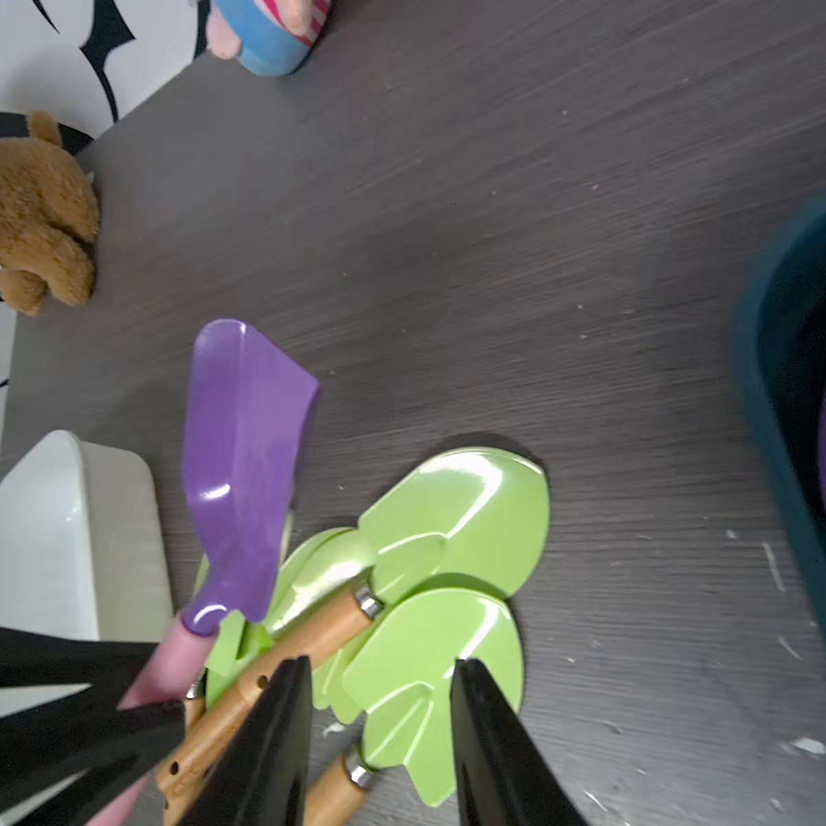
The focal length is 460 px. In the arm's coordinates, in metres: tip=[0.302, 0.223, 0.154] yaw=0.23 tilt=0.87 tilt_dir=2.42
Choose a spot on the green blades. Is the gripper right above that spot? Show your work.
Green blades: at (439, 673)
Where the gripper would land: (564, 596)
Gap right in the image ≈ -0.059 m
Gap up in the image ≈ -0.038 m
Image right, in the arm's axes = (cos(yaw), sin(yaw)) = (cos(0.23), sin(0.23)) = (0.974, 0.228)
Image up, in the arm's axes = (-sin(yaw), cos(yaw)) = (-0.228, 0.974)
Move = gap right × image right + gap up × image up = -0.059 × (0.974, 0.228) + (-0.038) × (-0.228, 0.974) = (-0.049, -0.050) m
Target = tip + move = (0.302, 0.223) + (-0.049, -0.050) = (0.253, 0.173) m
Length of the move = √((-0.049)² + (-0.050)²) = 0.070 m
Lined up (within 0.02 m)? 0.070 ≥ 0.02, so no
